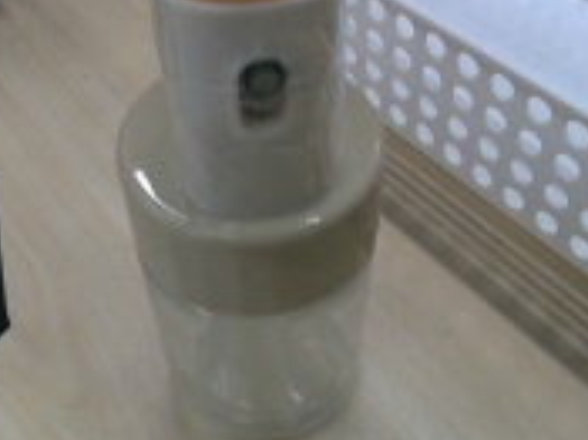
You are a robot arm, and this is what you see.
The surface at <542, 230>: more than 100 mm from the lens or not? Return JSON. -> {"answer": true}
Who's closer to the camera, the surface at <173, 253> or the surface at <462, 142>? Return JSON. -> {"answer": "surface at <173, 253>"}
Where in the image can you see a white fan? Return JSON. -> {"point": null}
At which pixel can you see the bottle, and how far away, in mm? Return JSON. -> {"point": [243, 189], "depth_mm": 140}
